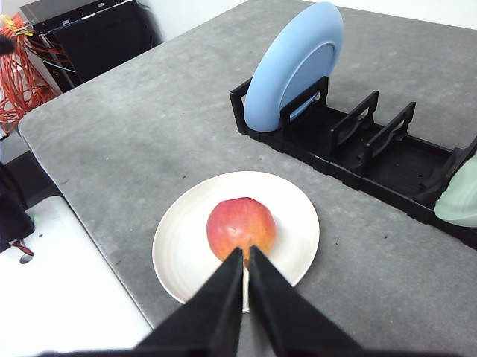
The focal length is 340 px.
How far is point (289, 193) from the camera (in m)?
0.44
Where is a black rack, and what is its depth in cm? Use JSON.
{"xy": [401, 169], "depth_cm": 45.1}
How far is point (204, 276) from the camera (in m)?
0.39
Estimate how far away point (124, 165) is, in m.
0.57
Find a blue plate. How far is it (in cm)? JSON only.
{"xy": [302, 55], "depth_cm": 41.4}
